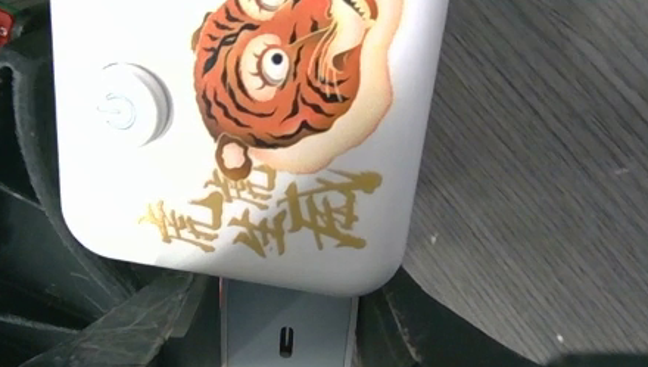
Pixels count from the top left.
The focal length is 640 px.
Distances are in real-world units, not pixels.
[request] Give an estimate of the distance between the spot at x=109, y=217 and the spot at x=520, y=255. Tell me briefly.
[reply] That's roughly 12.3 cm.
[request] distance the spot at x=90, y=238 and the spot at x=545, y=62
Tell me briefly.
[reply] Roughly 12.3 cm in a straight line.
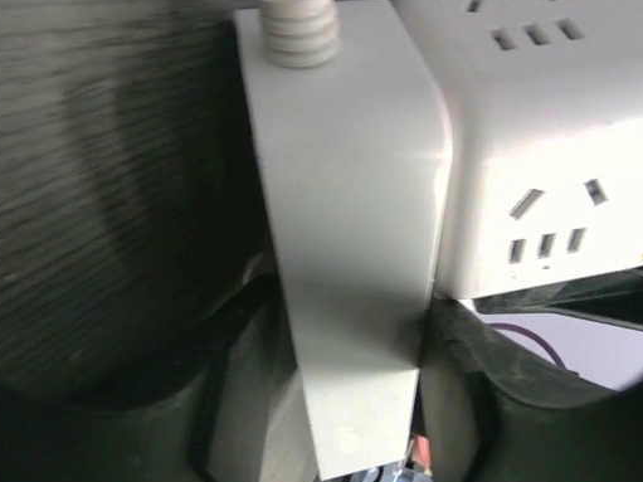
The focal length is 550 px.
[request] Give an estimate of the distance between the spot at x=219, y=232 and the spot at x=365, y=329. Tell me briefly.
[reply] That's roughly 4.3 cm.
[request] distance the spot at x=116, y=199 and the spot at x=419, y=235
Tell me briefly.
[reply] Roughly 5.4 cm in a straight line.
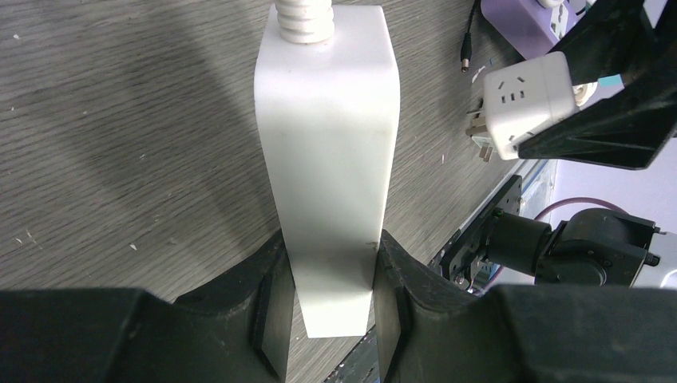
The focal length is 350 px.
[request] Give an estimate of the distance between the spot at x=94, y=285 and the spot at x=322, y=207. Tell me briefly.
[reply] That's roughly 10.1 cm.
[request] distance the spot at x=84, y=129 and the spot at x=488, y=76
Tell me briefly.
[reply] Roughly 26.1 cm in a straight line.
